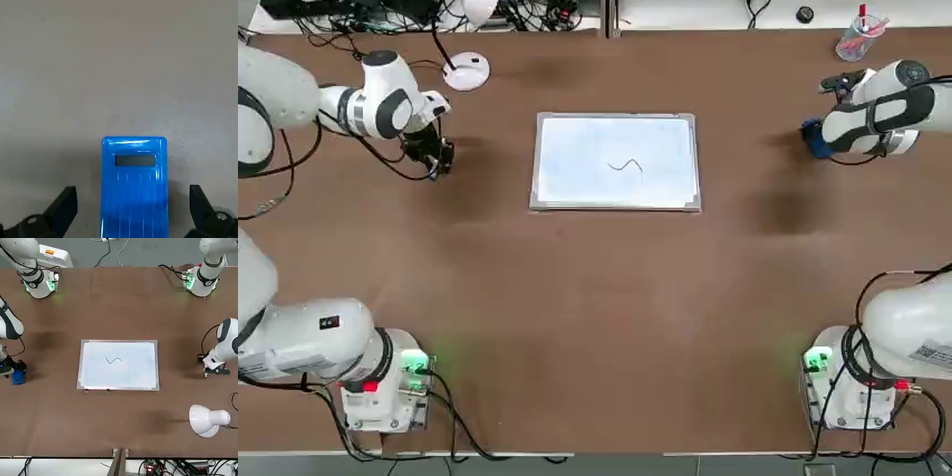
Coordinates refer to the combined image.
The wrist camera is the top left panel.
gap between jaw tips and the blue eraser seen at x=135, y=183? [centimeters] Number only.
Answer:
2
